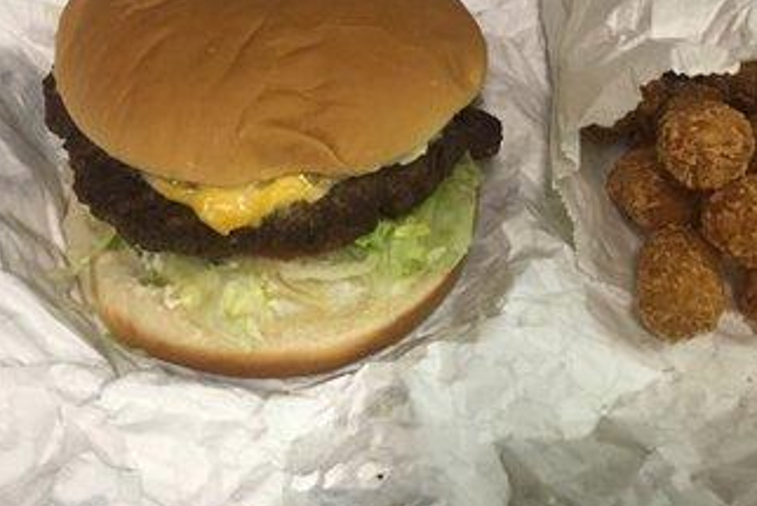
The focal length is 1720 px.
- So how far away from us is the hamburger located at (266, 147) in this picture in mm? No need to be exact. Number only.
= 447
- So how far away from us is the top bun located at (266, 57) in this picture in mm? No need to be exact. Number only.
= 459
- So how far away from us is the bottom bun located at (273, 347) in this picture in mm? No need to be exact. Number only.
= 469
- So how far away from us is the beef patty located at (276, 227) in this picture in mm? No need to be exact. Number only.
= 457
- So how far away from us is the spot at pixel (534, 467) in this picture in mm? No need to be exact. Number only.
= 448
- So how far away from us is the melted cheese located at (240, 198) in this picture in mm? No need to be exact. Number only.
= 452
